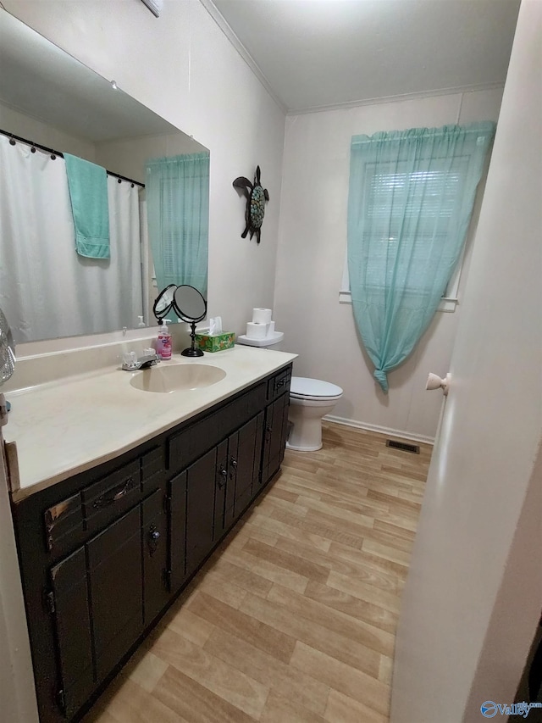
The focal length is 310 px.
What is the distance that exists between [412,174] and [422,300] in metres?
0.91

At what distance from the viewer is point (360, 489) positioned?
1.99 metres

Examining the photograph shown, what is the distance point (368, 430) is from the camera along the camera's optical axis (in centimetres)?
279

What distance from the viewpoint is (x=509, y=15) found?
5.09 ft

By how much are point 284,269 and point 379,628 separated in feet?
8.26

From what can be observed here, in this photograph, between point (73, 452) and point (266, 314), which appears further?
point (266, 314)

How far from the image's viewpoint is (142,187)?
1403mm

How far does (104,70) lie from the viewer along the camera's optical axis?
45.6 inches

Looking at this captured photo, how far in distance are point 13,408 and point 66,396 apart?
0.49ft

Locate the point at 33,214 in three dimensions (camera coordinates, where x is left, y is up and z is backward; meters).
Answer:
(0.77, 0.48, -1.01)

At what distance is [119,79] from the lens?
4.00 ft

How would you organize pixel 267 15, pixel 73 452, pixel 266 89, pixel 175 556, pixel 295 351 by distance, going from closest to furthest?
pixel 73 452 < pixel 175 556 < pixel 267 15 < pixel 266 89 < pixel 295 351

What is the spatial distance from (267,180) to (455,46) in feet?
4.36

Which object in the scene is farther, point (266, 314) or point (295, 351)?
point (295, 351)

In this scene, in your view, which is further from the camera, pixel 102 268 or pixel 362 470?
pixel 362 470

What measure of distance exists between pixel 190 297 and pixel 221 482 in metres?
1.02

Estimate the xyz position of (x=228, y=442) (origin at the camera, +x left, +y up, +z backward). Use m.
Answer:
(0.18, -0.34, -1.31)

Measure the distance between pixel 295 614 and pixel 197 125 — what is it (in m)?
2.33

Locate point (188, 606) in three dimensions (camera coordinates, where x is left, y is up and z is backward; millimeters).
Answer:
(323, -956, -1215)

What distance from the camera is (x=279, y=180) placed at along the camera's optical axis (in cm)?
266

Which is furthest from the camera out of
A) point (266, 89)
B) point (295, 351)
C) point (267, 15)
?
point (295, 351)

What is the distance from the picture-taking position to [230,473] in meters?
1.38

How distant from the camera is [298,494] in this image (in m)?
1.90
